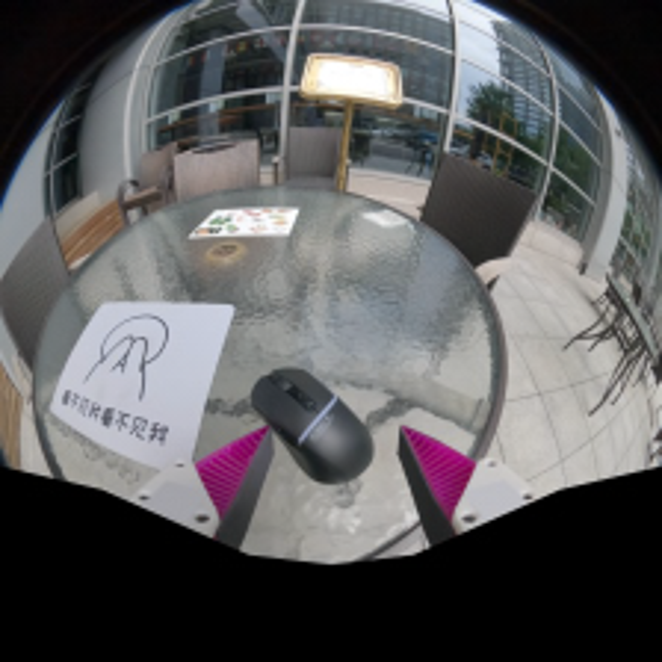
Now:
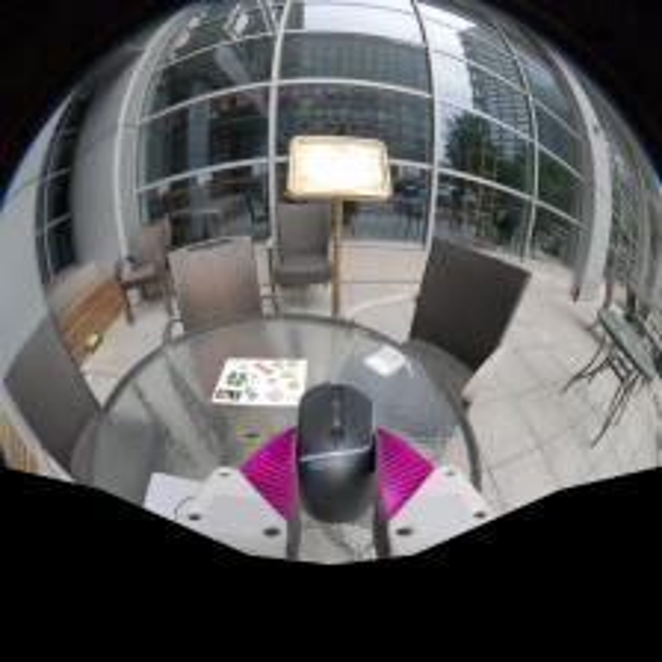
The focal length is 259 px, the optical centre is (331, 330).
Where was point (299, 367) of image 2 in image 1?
[290, 213]
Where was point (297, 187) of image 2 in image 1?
[309, 88]
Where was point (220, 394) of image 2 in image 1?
[199, 231]
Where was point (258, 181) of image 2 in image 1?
[270, 111]
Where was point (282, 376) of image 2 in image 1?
[269, 217]
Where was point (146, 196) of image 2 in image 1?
[155, 125]
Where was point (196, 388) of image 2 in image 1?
[174, 237]
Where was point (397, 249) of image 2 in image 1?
[407, 183]
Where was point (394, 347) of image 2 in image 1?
[396, 213]
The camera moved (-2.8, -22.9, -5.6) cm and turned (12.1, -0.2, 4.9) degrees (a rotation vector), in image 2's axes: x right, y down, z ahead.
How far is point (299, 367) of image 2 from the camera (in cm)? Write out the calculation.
In image 1: (290, 213)
Lens distortion: too large to triangulate
Depth by eye: about 64.1 cm
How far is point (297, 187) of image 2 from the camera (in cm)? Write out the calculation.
In image 1: (309, 88)
Lens distortion: too large to triangulate
Depth by eye: about 93.8 cm
